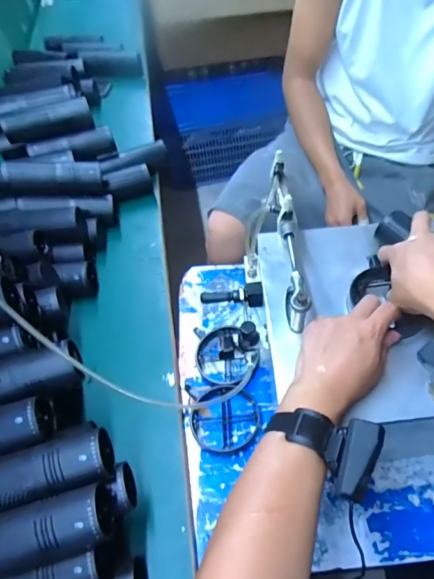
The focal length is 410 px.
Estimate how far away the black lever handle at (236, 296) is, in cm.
59.5
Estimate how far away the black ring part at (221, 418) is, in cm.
59.2
